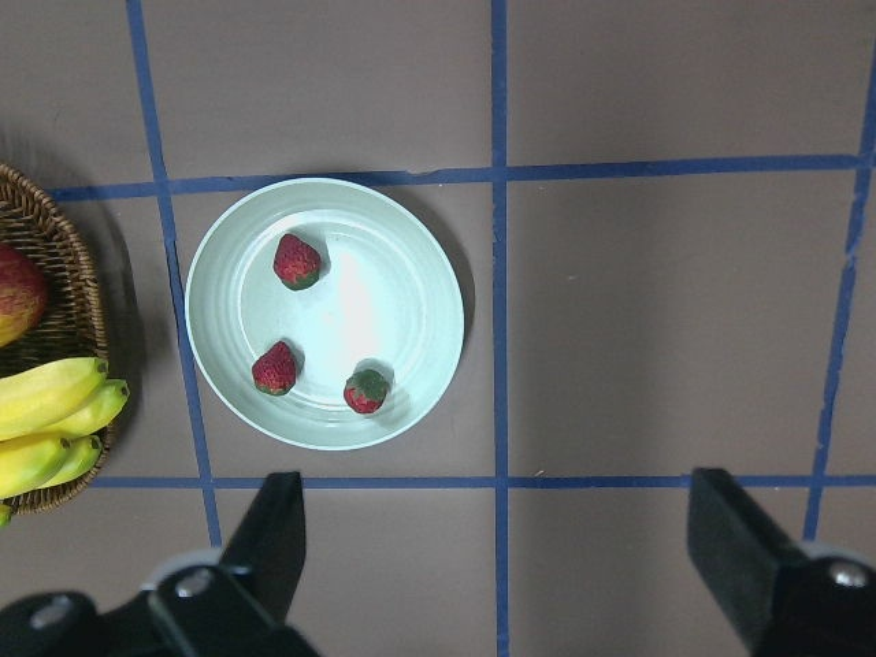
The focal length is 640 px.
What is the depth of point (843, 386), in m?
0.462
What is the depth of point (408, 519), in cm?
51.9
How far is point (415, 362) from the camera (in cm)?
46.9
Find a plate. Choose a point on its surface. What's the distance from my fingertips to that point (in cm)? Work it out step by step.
Where the fingertips would meet: at (495, 481), depth ≈ 15.9 cm
Plate: at (389, 294), depth ≈ 46.0 cm
Ahead = object depth - fingertip depth = 46.0 - 15.9 = 30.1 cm
Right of the fingertips ≈ -5.4 cm
Down from the fingertips ≈ -6.1 cm
Straight-line distance = √(ahead² + right² + down²) = √(30.1² + (-5.4)² + (-6.1)²) = 31.2 cm
